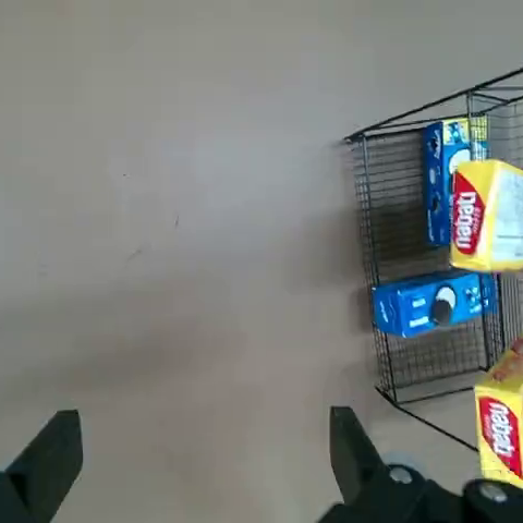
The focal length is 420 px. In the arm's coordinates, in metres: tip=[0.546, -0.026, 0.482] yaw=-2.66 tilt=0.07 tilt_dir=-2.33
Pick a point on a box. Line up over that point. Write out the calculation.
Box: at (503, 204)
Going straight down, the gripper lands at: (207, 270)
Gap right in the image ~ 0.261 m
Gap up in the image ~ 0.083 m
Image right, in the arm's axes = (cos(yaw), sin(yaw)) = (cos(-2.66), sin(-2.66)) = (-0.886, -0.463)
Image up, in the arm's axes = (-sin(yaw), cos(yaw)) = (0.463, -0.886)
Move = gap right * image right + gap up * image up = 0.261 * (-0.886, -0.463) + 0.083 * (0.463, -0.886) = (-0.193, -0.194) m
Target = tip + move = (0.546, -0.026) + (-0.193, -0.194) = (0.353, -0.220) m
Distance to move = sqrt((-0.193)**2 + (-0.194)**2) = 0.274 m
Lined up before the move (within 0.02 m)? 0.274 >= 0.02, so no
